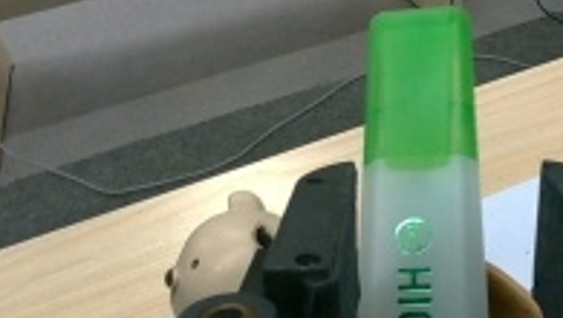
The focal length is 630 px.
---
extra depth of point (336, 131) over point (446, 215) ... 140 centimetres.
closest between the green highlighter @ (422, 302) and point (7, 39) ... The green highlighter @ (422, 302).
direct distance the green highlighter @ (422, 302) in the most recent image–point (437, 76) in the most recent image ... 5 centimetres.
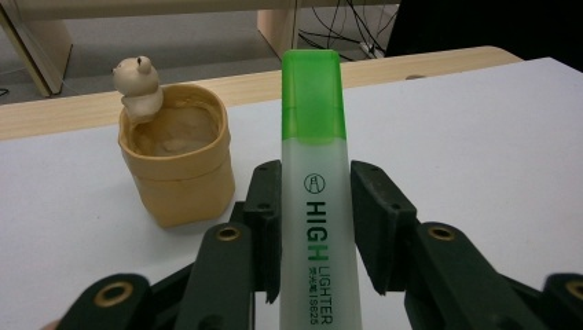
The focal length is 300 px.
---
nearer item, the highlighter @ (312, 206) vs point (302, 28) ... The highlighter @ (312, 206).
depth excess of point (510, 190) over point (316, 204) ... 19 centimetres.
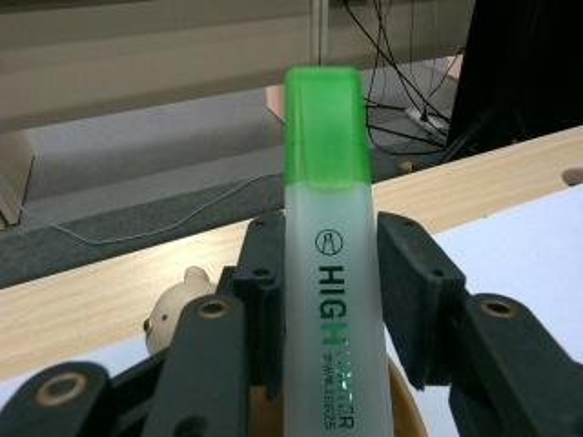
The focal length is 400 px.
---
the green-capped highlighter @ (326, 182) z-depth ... 10 centimetres.
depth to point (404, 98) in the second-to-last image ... 37 centimetres.
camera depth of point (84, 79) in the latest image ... 129 centimetres.
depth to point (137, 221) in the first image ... 32 centimetres.
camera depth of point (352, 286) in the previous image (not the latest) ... 8 centimetres.
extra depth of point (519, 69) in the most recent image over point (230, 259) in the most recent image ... 88 centimetres.
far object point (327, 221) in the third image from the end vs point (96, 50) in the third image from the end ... Point (96, 50) in the third image from the end.
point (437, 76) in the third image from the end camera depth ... 12 centimetres.
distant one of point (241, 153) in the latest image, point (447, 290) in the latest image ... Point (241, 153) in the latest image.
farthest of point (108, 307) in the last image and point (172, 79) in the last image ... Point (172, 79) in the last image.
